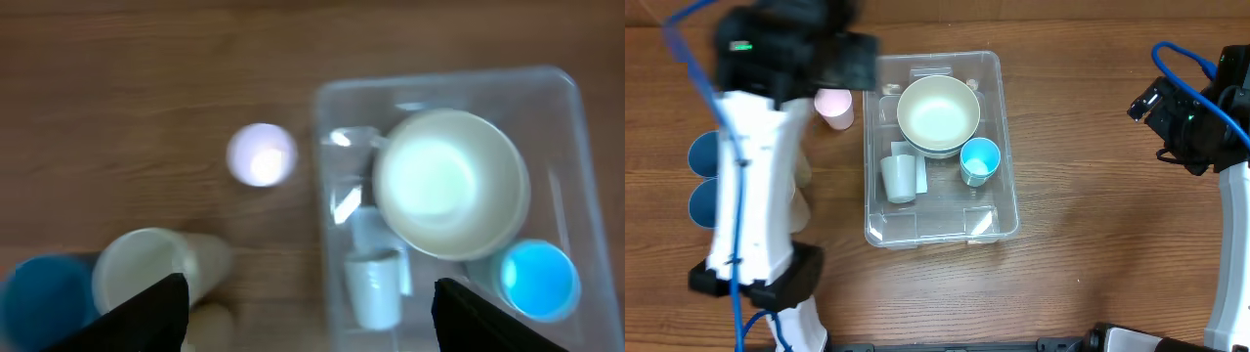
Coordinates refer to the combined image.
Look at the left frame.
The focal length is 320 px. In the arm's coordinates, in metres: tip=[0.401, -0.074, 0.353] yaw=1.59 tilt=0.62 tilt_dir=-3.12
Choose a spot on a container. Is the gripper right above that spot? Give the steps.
Container: pixel (547, 83)
Going straight down, the gripper lands at: (313, 242)
Gap right in the image ≈ 0.250 m
Gap up in the image ≈ 0.174 m
Image right, in the arm's axes = (cos(yaw), sin(yaw)) = (cos(1.59), sin(1.59)) = (-0.019, 1.000)
Image up, in the arm's axes = (-sin(yaw), cos(yaw)) = (-1.000, -0.019)
Move = gap right * image right + gap up * image up = 0.250 * (-0.019, 1.000) + 0.174 * (-1.000, -0.019) = (-0.179, 0.247) m
Target = tip + move = (0.401, -0.074) + (-0.179, 0.247) = (0.222, 0.173) m
Distance to move = sqrt((-0.179)^2 + 0.247^2) = 0.305 m
Lined up (within 0.02 m)? 0.305 >= 0.02, so no
